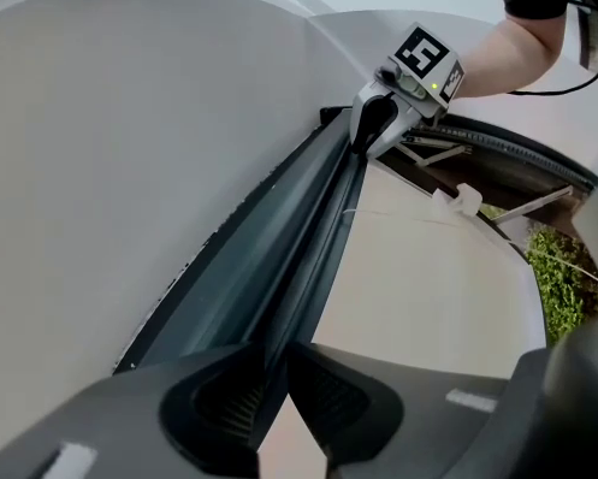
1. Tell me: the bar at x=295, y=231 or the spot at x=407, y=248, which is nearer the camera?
bar at x=295, y=231
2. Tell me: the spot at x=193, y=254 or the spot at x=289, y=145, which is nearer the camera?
spot at x=193, y=254
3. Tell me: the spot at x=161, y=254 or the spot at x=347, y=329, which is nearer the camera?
spot at x=161, y=254
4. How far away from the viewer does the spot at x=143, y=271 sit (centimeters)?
14.8
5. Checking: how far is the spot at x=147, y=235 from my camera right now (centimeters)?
14.8
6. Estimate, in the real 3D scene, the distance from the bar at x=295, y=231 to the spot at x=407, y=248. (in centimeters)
29.0
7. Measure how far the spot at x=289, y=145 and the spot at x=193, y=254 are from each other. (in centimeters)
31.7
